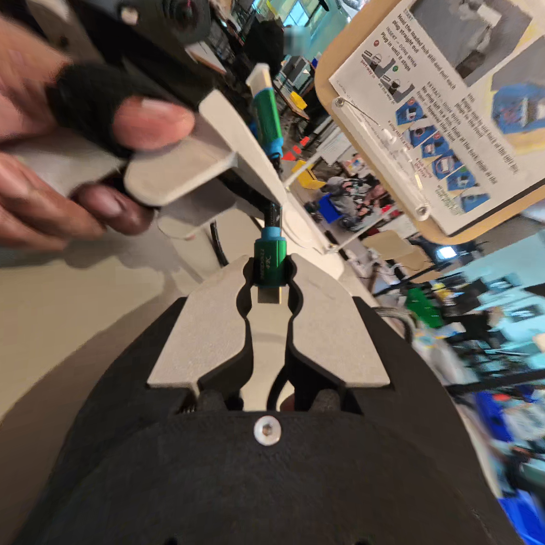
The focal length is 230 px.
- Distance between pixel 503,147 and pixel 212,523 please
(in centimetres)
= 43.7
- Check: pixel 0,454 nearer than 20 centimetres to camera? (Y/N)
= Y
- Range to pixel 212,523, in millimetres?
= 38
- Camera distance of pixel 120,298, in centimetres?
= 15.8
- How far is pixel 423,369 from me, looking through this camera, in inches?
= 2.6
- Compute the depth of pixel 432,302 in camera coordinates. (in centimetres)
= 404.3
